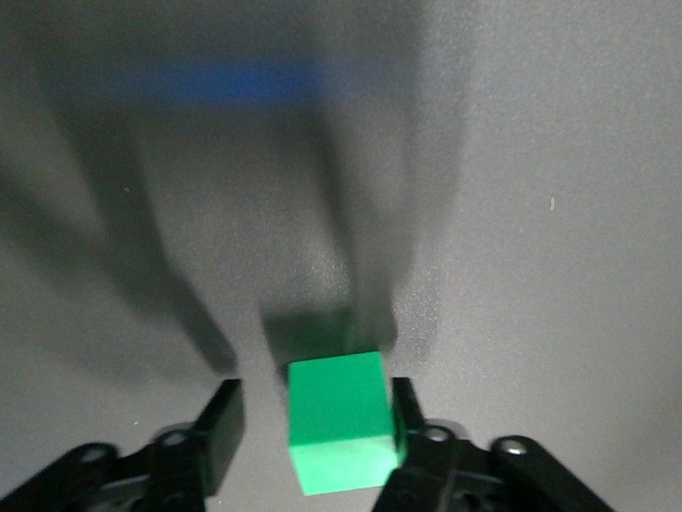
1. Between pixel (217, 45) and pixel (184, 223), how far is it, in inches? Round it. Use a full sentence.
The real-world distance between pixel (184, 223) and pixel (217, 45) is approximately 2 in.
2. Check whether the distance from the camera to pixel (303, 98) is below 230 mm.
Yes.
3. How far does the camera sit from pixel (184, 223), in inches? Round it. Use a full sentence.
The distance from the camera to pixel (184, 223) is 4 in.
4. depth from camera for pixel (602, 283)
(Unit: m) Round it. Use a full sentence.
From where the picture was taken, pixel (602, 283) is about 0.14 m away.
